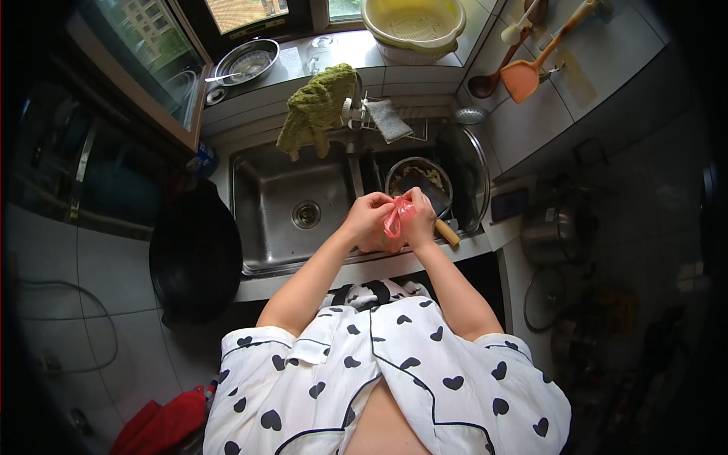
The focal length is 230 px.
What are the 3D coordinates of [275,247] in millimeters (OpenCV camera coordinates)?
(-304, 96, 808)

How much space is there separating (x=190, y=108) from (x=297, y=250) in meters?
0.598

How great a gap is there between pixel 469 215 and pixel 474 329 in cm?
43.4

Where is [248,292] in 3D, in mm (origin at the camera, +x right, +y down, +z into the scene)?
(-311, 201, 582)

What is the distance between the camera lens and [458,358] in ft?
0.722

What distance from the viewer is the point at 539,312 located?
0.559 m

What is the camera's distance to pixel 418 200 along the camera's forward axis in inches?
16.93

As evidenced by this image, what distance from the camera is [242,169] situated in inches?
28.30

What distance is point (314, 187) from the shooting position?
2.818 ft

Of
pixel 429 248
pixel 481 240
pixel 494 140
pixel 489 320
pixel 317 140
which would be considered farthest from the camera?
pixel 481 240

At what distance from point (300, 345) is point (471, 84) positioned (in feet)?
2.252

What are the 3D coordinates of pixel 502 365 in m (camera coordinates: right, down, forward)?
(0.163, 0.164, 0.189)

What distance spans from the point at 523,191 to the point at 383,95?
545 mm

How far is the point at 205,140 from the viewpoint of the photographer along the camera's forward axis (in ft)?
2.030

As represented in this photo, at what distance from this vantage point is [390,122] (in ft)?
1.709

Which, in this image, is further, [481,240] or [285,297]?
[481,240]

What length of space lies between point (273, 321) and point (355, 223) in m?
0.222

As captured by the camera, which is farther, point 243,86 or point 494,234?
point 494,234

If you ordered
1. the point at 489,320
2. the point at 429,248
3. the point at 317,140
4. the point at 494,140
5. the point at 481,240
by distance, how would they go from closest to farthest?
the point at 489,320 < the point at 429,248 < the point at 317,140 < the point at 494,140 < the point at 481,240

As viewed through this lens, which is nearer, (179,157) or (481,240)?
(179,157)

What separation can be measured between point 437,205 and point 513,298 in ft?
1.284

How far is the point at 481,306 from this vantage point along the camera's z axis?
1.079 ft

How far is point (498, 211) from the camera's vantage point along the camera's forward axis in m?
0.625
